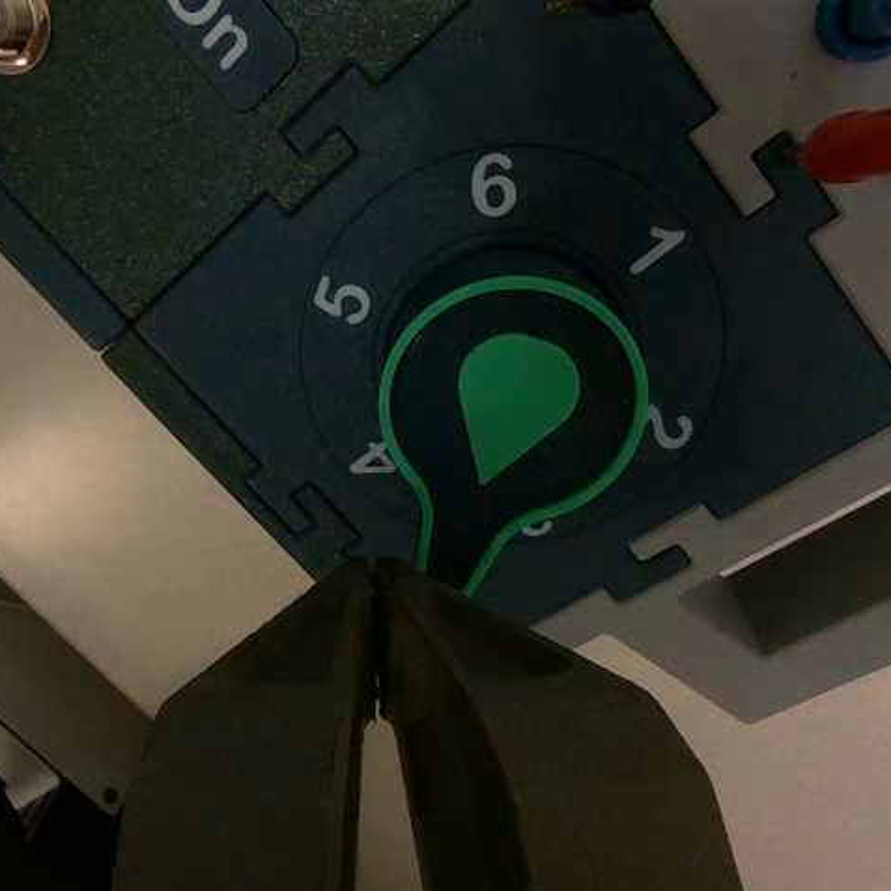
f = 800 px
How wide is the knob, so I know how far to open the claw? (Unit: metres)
Probably around 0.041 meters.

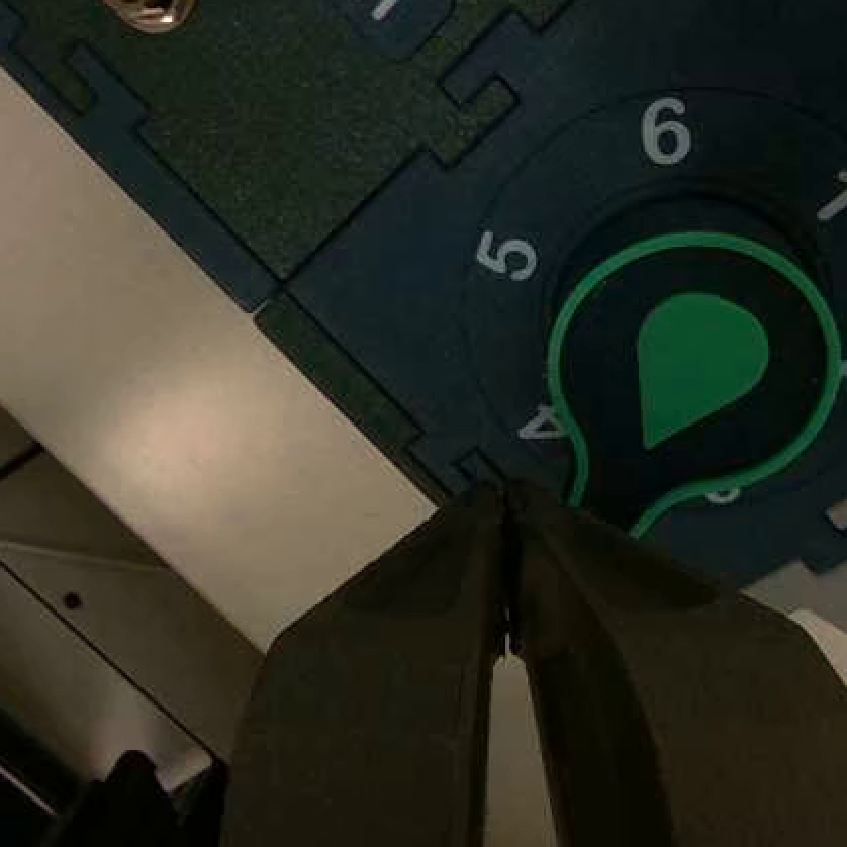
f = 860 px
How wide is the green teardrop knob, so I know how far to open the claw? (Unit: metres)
Probably around 0.041 meters.

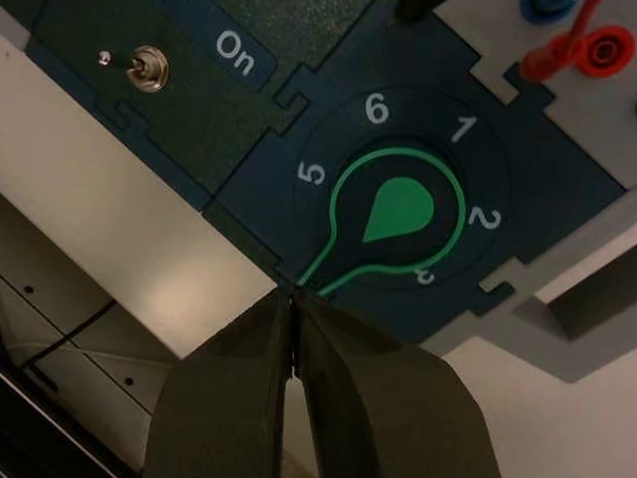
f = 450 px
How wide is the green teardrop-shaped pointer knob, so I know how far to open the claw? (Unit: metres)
Probably around 0.019 meters.

